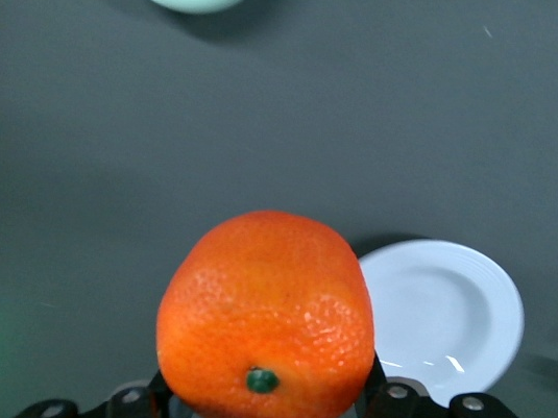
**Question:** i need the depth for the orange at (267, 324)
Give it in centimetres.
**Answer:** 10.8 cm

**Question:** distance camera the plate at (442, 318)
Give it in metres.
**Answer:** 0.437 m

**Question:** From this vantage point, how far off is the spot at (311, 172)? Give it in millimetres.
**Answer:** 395 mm

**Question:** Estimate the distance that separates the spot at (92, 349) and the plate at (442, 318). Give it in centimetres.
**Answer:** 39.8 cm

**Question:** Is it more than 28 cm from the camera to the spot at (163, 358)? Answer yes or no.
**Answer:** no

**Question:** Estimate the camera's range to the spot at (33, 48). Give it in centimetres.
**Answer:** 36.7 cm

